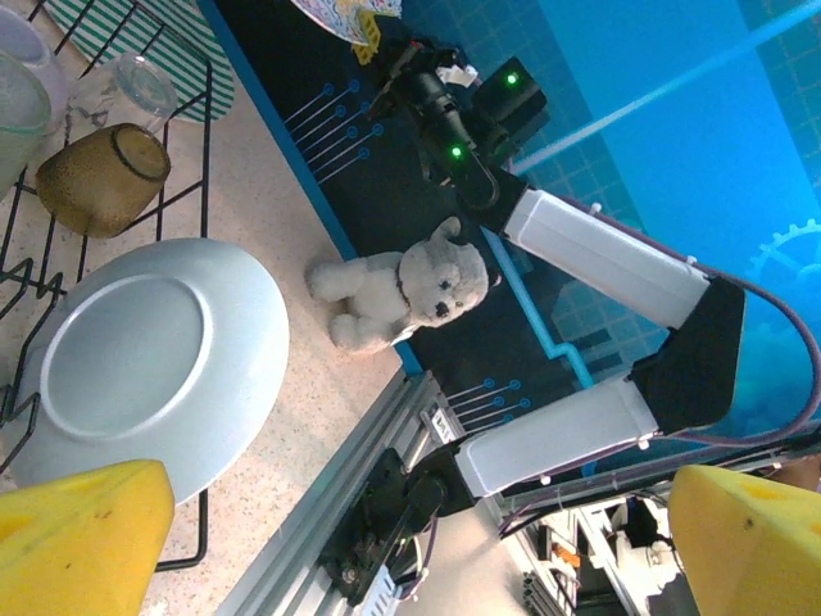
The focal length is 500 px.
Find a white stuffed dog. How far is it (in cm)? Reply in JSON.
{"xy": [398, 294], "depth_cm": 63.7}
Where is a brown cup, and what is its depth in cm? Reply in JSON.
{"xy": [98, 182], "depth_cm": 36.8}
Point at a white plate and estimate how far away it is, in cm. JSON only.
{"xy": [158, 359], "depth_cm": 30.1}
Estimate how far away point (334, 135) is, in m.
0.790
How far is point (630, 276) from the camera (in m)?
0.437
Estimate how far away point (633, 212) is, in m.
0.690
